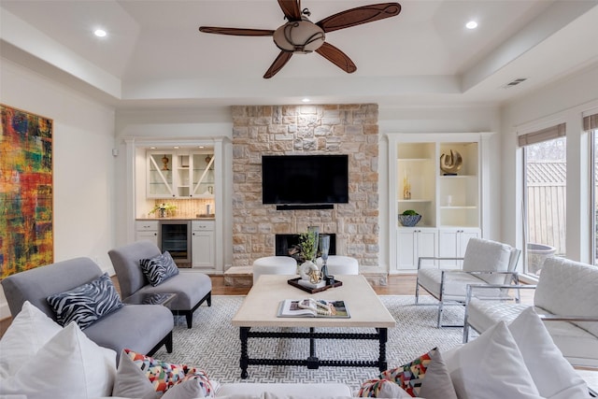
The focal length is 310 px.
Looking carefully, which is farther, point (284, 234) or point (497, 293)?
point (284, 234)

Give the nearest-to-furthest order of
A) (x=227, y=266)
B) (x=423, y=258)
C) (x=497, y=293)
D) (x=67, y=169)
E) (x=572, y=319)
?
(x=572, y=319)
(x=497, y=293)
(x=423, y=258)
(x=67, y=169)
(x=227, y=266)

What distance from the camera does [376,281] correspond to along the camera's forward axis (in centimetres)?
458

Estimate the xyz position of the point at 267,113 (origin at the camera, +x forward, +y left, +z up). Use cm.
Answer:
(497, 50, 136)

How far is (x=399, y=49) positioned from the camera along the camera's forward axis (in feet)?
13.3

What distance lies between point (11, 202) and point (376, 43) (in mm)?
4614

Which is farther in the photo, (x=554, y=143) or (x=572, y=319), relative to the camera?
(x=554, y=143)

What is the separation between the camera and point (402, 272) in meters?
5.11

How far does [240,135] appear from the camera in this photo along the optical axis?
5.00m

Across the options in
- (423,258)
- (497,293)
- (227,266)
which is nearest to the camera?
(497,293)

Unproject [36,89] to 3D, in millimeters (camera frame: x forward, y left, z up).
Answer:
(3787, 3164, 1331)

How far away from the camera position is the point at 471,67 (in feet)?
13.8

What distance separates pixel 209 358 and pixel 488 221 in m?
4.67

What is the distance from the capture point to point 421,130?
16.8ft

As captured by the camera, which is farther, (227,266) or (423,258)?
(227,266)

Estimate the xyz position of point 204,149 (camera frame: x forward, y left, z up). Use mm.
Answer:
(5812, 1757, 935)

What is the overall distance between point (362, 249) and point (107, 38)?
4.43 meters

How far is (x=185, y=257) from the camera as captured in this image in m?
5.41

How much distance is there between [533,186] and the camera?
461cm

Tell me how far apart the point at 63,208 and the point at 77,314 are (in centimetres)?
286

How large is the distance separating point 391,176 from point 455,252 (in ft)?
5.32

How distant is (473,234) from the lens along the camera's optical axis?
16.7ft

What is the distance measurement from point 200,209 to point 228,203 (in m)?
1.15
